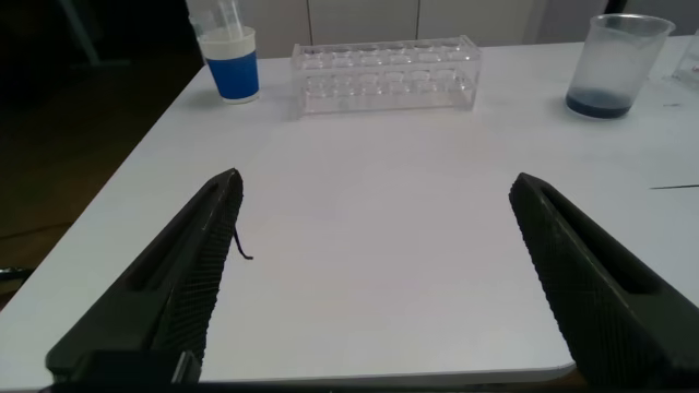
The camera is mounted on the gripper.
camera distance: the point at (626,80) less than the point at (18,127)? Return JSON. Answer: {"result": true}
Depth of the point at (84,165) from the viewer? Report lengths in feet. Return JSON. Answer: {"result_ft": 6}
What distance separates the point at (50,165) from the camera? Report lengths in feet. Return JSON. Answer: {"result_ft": 6}
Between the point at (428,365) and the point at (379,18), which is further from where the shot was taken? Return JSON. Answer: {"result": "point at (379,18)"}
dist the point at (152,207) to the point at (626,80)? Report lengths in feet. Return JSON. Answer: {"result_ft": 2}
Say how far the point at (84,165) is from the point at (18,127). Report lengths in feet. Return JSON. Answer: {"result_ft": 3}
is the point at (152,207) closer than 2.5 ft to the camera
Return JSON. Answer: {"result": true}
